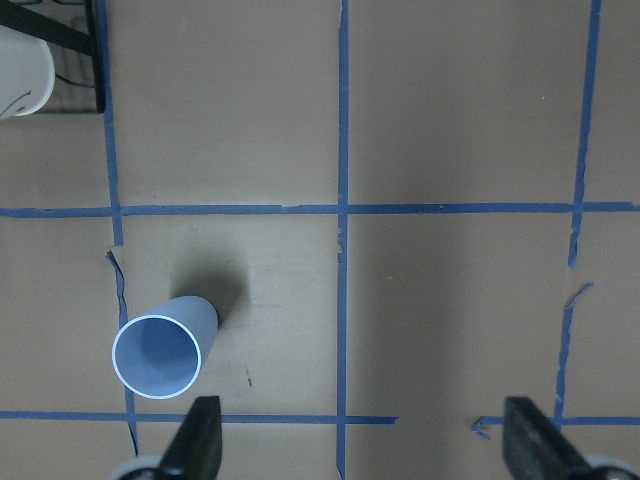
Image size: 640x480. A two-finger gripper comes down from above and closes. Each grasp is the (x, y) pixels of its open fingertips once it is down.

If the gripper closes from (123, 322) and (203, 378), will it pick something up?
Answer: Yes

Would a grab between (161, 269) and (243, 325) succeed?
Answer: No

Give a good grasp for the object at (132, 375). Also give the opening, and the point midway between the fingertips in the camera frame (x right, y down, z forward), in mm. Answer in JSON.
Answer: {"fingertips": [[120, 320], [197, 386]], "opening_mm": 90, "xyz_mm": [-145, 100, 414]}

